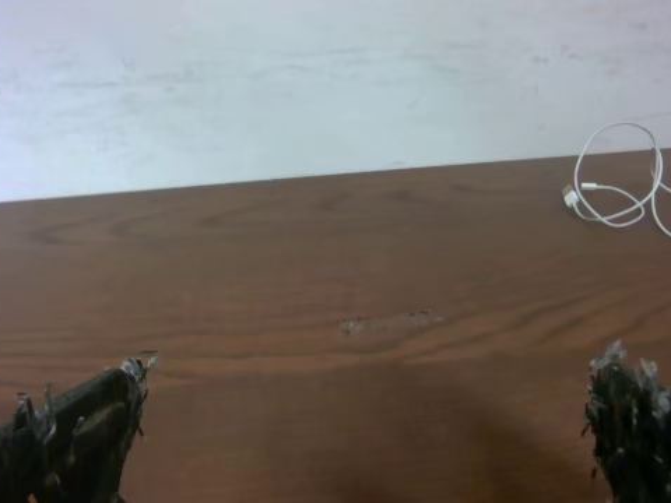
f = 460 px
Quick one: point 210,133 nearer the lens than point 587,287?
no
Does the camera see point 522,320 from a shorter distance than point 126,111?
yes
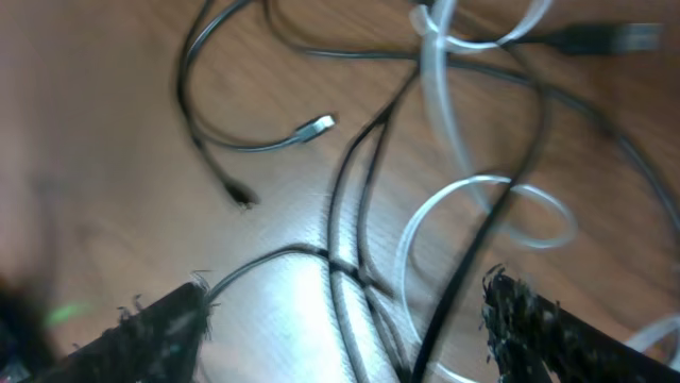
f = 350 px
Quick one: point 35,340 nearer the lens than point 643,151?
no
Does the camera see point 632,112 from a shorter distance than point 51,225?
yes
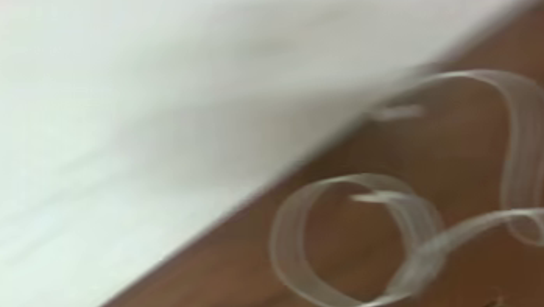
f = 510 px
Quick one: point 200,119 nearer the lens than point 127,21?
no
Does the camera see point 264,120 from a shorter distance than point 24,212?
no
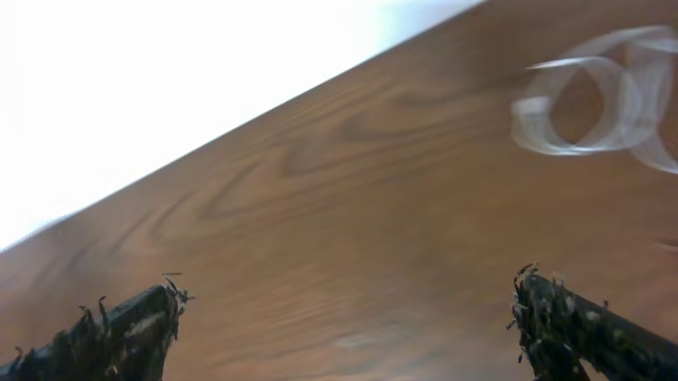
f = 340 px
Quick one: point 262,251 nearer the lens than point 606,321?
no
